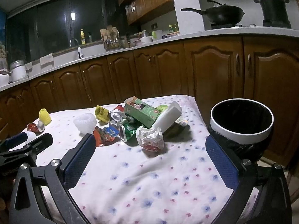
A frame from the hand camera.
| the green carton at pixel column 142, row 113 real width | 5.1 cm |
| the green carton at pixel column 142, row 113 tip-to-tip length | 9.3 cm |
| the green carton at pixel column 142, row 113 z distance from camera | 32.5 cm |
